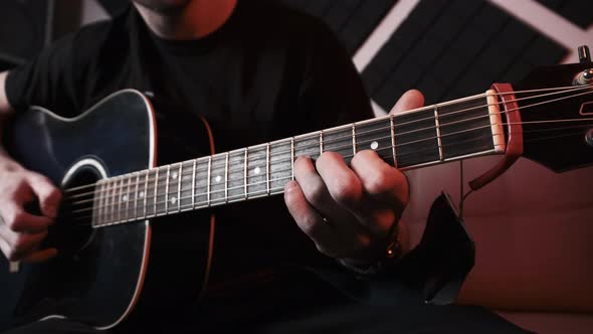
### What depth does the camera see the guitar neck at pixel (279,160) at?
0.551 metres

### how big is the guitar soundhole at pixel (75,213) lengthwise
0.105 metres

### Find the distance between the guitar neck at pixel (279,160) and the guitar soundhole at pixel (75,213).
0.298 metres

